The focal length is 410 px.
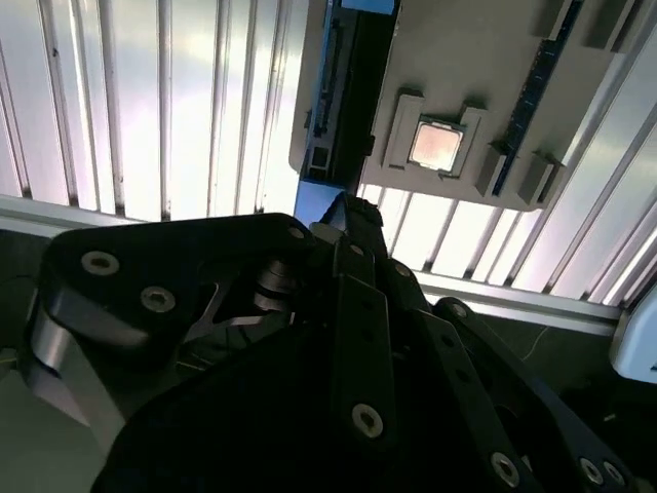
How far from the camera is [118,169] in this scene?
13.43 inches

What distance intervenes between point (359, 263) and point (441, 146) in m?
0.215

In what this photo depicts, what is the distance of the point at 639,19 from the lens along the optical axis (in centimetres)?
24.2

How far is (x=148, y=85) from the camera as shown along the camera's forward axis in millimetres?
301

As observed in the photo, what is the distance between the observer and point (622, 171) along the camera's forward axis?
323 mm

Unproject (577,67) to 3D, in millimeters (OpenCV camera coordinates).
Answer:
(171, -121, 275)

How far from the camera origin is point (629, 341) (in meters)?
0.377

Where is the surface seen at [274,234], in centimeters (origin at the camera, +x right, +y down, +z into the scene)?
(-1.3, -0.3, 10.5)

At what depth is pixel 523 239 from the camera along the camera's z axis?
36.1 centimetres

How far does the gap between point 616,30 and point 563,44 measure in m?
0.033

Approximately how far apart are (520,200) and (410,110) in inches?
4.83

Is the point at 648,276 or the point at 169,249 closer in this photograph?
the point at 169,249

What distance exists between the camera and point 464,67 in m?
0.277

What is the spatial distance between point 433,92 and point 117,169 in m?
0.261

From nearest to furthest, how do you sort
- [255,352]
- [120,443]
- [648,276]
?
1. [120,443]
2. [255,352]
3. [648,276]

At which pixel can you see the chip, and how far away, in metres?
(435, 145), 0.299 metres

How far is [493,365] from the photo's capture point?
0.103m

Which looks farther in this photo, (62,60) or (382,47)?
(62,60)

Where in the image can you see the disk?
(354, 102)
